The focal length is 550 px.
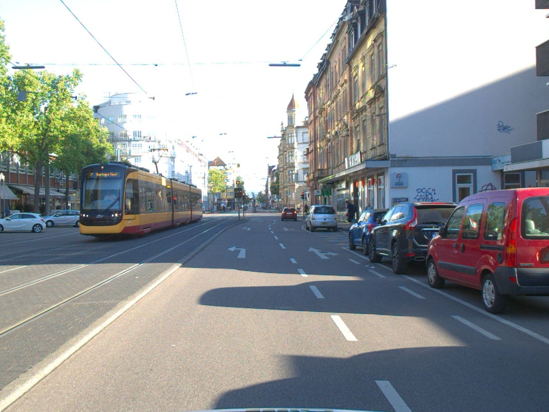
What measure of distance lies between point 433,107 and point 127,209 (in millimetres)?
18869

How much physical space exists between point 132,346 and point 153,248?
1551 cm

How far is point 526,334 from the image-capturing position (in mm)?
7266

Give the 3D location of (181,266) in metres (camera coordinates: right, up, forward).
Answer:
(-2.54, -1.57, 15.03)

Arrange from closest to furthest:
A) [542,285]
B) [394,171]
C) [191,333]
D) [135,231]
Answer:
[191,333]
[542,285]
[135,231]
[394,171]

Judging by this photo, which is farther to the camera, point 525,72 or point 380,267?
point 525,72

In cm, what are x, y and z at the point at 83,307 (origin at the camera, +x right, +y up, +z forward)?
(-315, -160, 908)

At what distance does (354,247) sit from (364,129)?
2149 cm

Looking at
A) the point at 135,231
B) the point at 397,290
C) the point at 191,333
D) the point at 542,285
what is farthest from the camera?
the point at 135,231

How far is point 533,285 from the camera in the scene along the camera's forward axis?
784cm

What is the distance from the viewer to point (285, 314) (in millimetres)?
8544

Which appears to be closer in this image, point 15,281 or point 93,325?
point 93,325

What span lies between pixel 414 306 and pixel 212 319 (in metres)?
3.40

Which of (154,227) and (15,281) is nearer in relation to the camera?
(15,281)

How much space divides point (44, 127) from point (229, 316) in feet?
167

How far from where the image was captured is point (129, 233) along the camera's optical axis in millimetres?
25289

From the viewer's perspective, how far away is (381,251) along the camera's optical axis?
1522 centimetres

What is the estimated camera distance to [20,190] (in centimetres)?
5793

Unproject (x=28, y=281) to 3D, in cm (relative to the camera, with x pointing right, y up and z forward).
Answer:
(-559, -164, 1247)

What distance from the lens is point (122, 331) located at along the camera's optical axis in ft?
24.6

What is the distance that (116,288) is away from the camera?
11131 mm

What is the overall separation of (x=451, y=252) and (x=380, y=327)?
10.0ft

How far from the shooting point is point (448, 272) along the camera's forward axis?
10229 millimetres
